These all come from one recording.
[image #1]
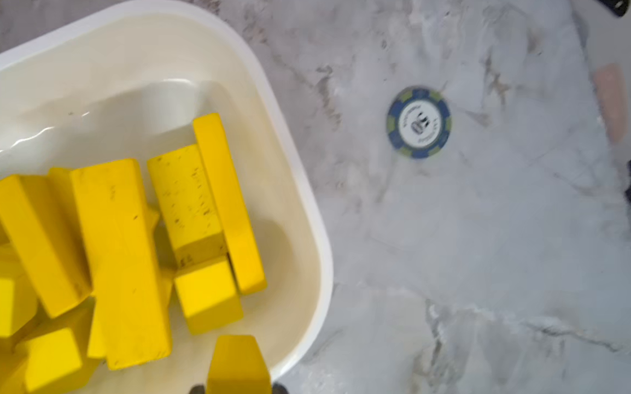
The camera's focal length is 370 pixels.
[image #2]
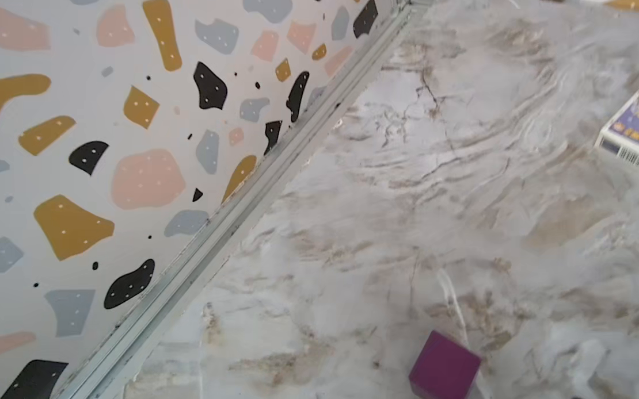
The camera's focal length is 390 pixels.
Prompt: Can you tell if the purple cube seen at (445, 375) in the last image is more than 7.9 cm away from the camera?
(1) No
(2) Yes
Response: 2

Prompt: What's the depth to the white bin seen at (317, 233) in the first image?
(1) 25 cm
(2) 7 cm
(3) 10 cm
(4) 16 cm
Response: 4

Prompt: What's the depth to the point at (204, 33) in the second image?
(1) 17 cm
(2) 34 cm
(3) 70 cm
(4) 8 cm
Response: 2

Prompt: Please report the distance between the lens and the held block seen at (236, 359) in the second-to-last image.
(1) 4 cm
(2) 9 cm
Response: 2

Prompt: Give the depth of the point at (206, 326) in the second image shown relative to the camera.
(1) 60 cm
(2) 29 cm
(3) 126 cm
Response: 2

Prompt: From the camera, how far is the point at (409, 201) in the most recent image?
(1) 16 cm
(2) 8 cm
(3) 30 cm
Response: 3

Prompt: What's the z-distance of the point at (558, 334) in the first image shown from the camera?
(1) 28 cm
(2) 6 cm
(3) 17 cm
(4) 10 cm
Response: 1

